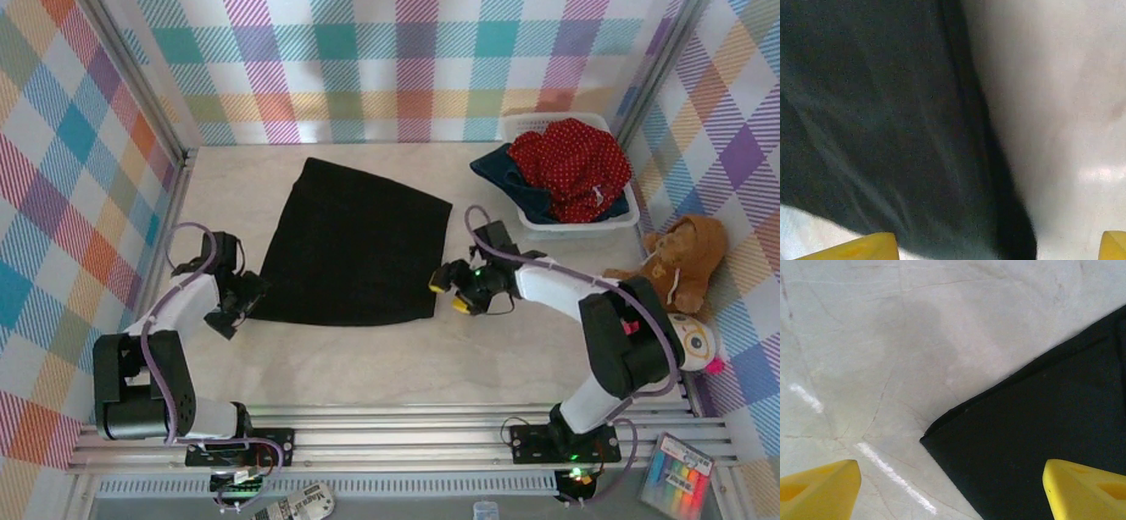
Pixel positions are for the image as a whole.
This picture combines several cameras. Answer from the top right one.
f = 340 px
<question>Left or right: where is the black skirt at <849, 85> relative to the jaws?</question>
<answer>left</answer>
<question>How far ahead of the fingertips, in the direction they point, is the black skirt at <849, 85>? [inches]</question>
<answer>around 3.5 inches</answer>
